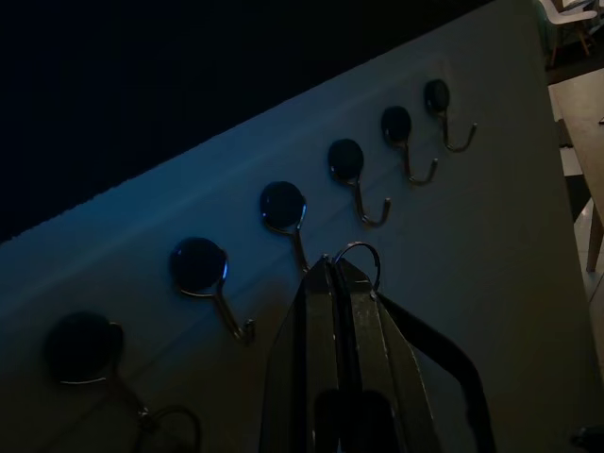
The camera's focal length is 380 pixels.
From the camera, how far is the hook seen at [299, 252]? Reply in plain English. 6.2 in from the camera.
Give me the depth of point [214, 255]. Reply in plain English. Its depth is about 5.2 in.
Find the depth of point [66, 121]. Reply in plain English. 4.4 in or so.
